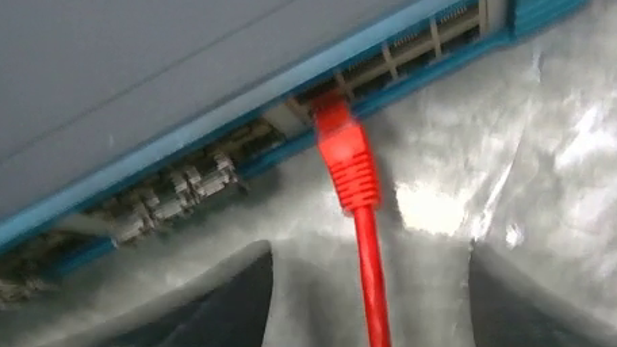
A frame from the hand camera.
- From fingertips to the switch at [215, 3], what's the distance in mm?
= 78
- Do you know how far the fingertips are from the red plug at [345, 157] in mm?
= 28
